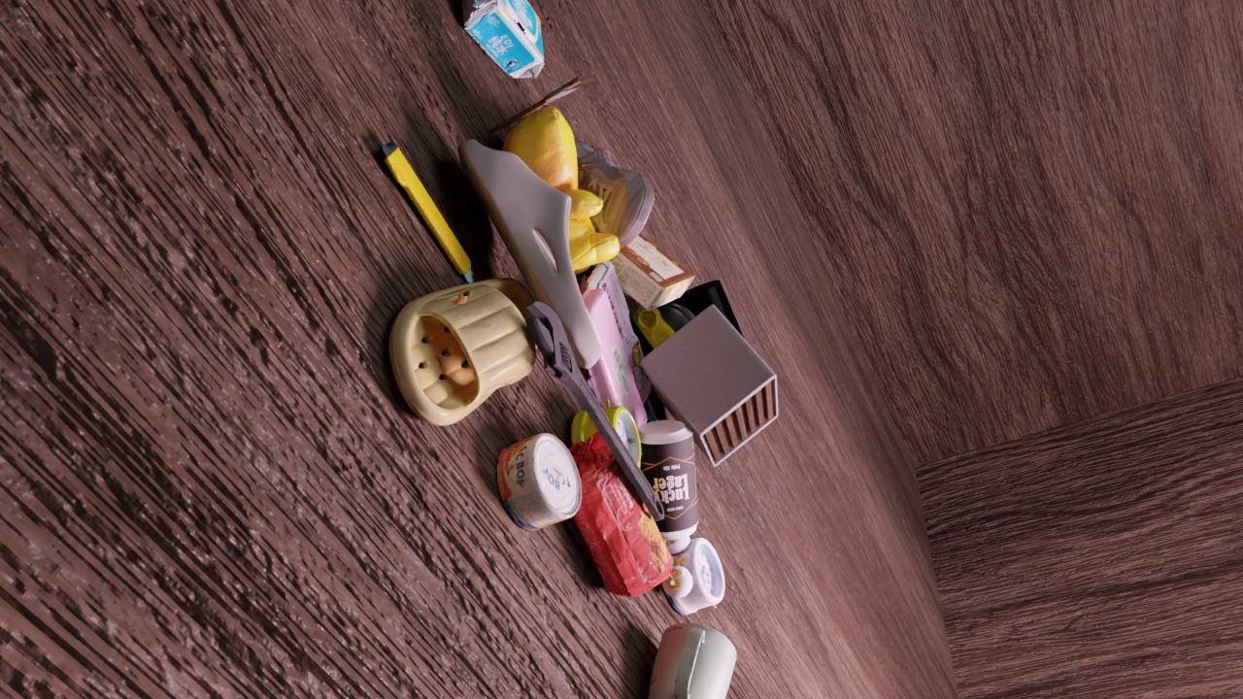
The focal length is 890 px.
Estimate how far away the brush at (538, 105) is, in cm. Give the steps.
Edges: (488, 132), (592, 75)
True size parallel to the image plane ≈ 13.6 cm
Apparent size = sqrt((592 - 488)^2 + (132 - 75)^2) = 119 px
Distance from the camera = focal length * true size / apparent size = 890 * 13.6 / 119 = 101.7 cm
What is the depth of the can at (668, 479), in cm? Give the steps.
Edges: (665, 419), (674, 553)
True size parallel to the image plane ≈ 15.9 cm
Apparent size = sqrt((674 - 665)^2 + (553 - 419)^2) = 134 px
Distance from the camera = focal length * true size / apparent size = 890 * 15.9 / 134 = 105.6 cm
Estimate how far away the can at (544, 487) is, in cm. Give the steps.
Edges: (524, 439), (553, 524)
True size parallel to the image plane ≈ 8.6 cm
Apparent size = sqrt((553 - 524)^2 + (524 - 439)^2) = 90 px
Distance from the camera = focal length * true size / apparent size = 890 * 8.6 / 90 = 85.0 cm
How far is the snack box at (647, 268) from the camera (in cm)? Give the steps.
Edges: (621, 246), (683, 294)
True size parallel to the image plane ≈ 10.4 cm
Apparent size = sqrt((683 - 621)^2 + (294 - 246)^2) = 78 px
Distance from the camera = focal length * true size / apparent size = 890 * 10.4 / 78 = 118.7 cm
